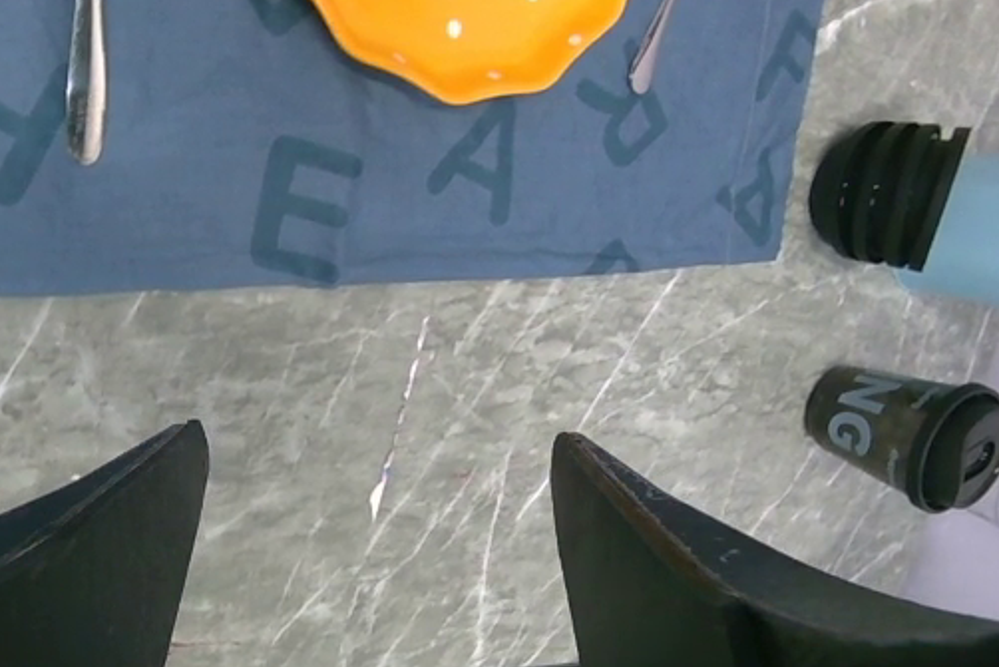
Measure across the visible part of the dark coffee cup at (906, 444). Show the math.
Actual size ≈ 7.3 cm
Edge pixels: (900, 488), (916, 379)
Size in the image = √((916 − 900)² + (488 − 379)²) = 110 px
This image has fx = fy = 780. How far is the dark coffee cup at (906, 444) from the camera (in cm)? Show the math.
Depth = focal length × actual size ÷ size in the image = 780 × 7.3 ÷ 110 = 51.8 cm
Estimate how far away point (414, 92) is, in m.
0.348
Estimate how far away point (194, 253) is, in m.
0.322
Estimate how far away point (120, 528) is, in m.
0.105
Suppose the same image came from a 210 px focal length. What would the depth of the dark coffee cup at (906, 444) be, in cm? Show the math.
Depth = focal length × actual size ÷ size in the image = 210 × 7.3 ÷ 110 = 13.9 cm
